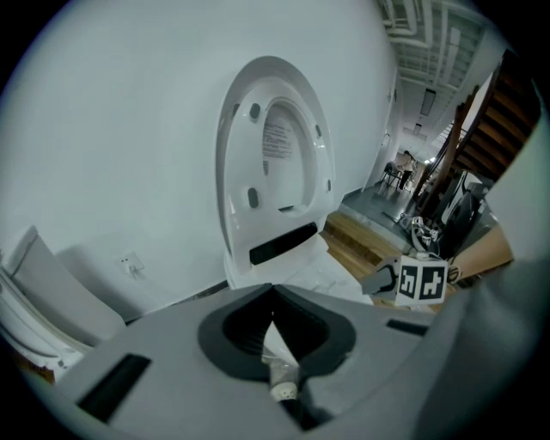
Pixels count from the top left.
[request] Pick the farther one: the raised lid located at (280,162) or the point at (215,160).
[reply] The raised lid located at (280,162)
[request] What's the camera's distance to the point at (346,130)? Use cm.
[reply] 69 cm
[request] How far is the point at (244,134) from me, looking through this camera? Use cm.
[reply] 22 cm
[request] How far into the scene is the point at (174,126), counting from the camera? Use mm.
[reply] 219 mm
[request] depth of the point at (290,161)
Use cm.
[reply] 38 cm
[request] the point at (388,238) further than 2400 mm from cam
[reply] No
